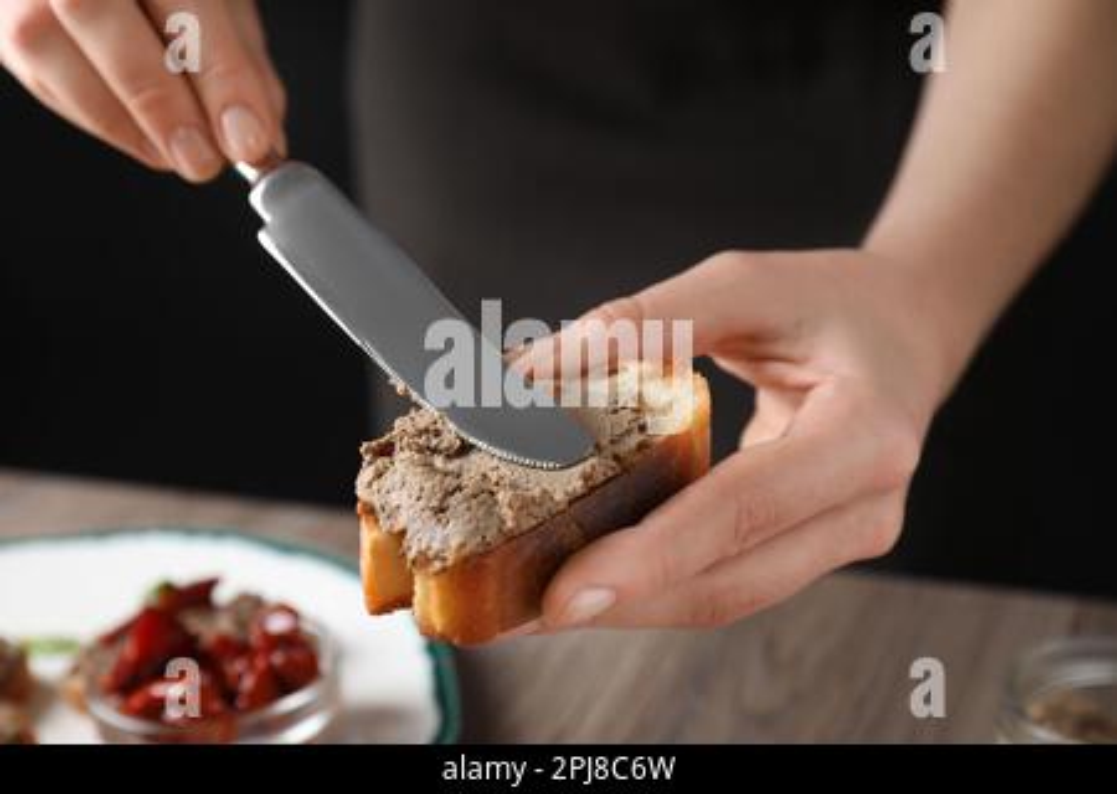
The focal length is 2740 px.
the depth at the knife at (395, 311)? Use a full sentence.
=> Looking through the camera, the knife at (395, 311) is about 26.1 inches away.
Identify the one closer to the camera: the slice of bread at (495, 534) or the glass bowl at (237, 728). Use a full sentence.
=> Weighing the slice of bread at (495, 534) against the glass bowl at (237, 728) for camera distance, the nearer is the slice of bread.
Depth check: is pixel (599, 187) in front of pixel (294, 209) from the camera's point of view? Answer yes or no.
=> no
